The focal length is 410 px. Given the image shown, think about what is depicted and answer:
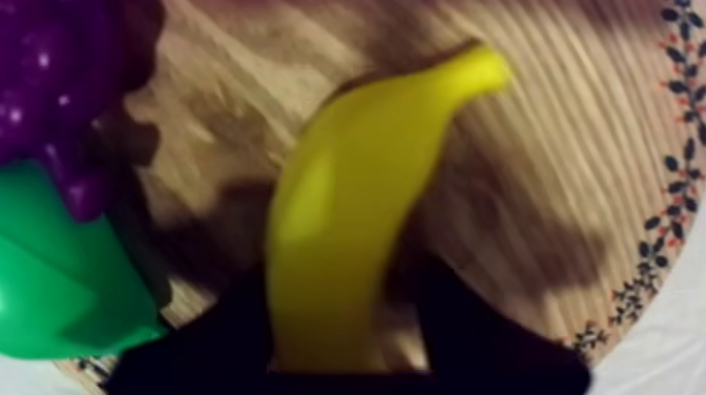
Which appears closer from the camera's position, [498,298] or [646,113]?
[646,113]

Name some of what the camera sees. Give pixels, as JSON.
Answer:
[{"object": "yellow banana", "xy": [347, 200]}]

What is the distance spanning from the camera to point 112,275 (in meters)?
0.100

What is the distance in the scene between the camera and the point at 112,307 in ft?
0.323

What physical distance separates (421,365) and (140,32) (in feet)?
0.489

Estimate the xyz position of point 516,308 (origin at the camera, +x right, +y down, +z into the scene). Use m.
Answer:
(0.053, 0.039, 0.133)

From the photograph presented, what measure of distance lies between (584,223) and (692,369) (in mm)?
155

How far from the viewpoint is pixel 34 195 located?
8.0 centimetres

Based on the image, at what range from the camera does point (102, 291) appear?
0.308ft

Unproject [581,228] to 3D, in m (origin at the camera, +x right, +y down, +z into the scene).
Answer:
(0.072, 0.010, 0.122)

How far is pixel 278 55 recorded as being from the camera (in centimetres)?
10.7

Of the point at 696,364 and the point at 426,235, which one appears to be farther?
the point at 696,364

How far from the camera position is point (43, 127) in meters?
0.074

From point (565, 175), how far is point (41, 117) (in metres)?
0.146

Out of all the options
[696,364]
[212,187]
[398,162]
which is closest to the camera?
[398,162]

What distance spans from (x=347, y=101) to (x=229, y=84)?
3.8 centimetres

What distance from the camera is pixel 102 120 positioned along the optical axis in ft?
0.364

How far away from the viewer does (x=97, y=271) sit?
0.092m
